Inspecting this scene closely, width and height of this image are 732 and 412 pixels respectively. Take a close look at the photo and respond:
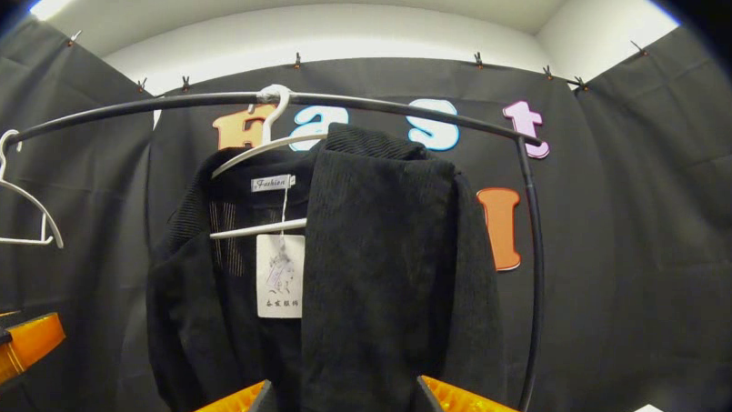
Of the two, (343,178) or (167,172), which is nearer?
(343,178)

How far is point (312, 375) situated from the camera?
187mm

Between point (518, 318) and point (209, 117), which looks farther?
point (209, 117)

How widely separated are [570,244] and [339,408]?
1.091 m

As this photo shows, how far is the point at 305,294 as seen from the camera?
0.683 feet

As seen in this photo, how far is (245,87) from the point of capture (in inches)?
47.54

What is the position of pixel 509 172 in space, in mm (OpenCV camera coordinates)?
(544, -160, 1009)

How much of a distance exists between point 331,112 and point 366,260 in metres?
1.053

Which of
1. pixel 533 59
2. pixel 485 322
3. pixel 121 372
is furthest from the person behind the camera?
pixel 533 59

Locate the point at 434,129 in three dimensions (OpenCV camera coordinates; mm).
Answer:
(271, -348, 1102)

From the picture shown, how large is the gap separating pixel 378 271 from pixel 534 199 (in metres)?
0.367

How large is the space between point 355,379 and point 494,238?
2.843 ft

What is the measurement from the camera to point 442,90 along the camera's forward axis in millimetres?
1172

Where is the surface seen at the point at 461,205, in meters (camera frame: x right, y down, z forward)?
(0.071, -0.002, 0.209)

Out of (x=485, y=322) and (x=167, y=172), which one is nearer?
(x=485, y=322)

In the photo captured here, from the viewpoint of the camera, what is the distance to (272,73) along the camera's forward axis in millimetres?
1230

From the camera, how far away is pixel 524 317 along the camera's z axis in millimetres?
827

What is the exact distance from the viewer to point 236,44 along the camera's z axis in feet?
4.464

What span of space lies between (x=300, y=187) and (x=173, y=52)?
1749mm

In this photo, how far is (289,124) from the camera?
112.7 centimetres

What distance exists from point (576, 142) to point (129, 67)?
8.020ft

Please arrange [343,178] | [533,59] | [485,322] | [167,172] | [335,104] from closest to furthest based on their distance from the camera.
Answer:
[485,322] → [343,178] → [335,104] → [167,172] → [533,59]

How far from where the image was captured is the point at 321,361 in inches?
7.54
